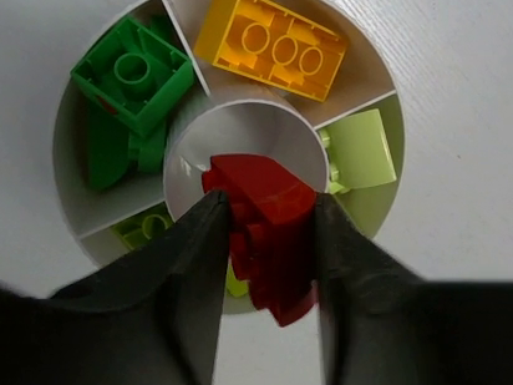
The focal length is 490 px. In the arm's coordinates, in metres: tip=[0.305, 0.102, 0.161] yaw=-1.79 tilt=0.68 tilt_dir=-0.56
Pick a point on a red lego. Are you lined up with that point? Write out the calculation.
Red lego: pixel (272, 256)
Spot straight below the gripper: (272, 204)
Error right in the picture: about -0.006 m
Error up in the picture: about -0.005 m
Picture right, in the arm's axes = (cos(yaw), sin(yaw)) = (cos(-1.79), sin(-1.79)) = (-0.217, -0.976)
Picture up, in the arm's axes = (-sin(yaw), cos(yaw)) = (0.976, -0.217)
Move = error right * picture right + error up * picture up = -0.006 * (-0.217, -0.976) + (-0.005) * (0.976, -0.217) = (-0.004, 0.007) m
Goal = tip + move = (0.305, 0.102) + (-0.004, 0.007) = (0.301, 0.109) m
Length of the move = sqrt((-0.004)^2 + 0.007^2) = 0.008 m
Lined up (within 0.02 m)? 0.008 < 0.02, so yes
